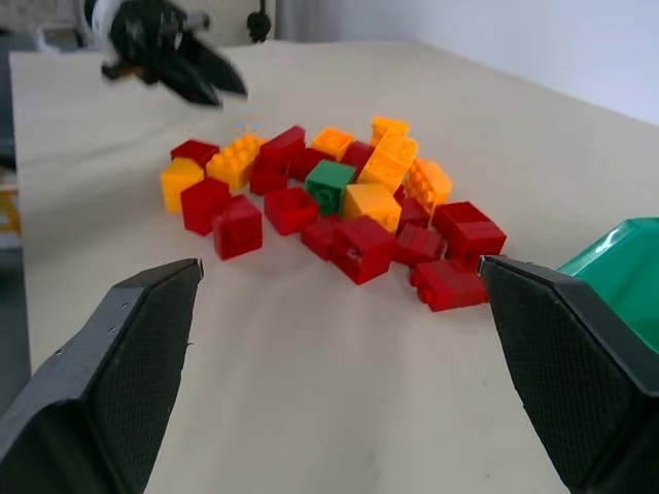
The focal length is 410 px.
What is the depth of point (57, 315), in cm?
22.8
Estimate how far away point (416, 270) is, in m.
0.268
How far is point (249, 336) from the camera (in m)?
0.228
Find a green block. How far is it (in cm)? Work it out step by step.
Position in the image: (327, 179)
Endpoints: (307, 178), (343, 193)
Size in pixels = sqrt((343 - 307)^2 + (193 - 178)^2) = 39 px
Real size: about 2.9 cm
Distance = focal length * real size / size in pixels = 410 * 2.9 / 39 = 30.5 cm
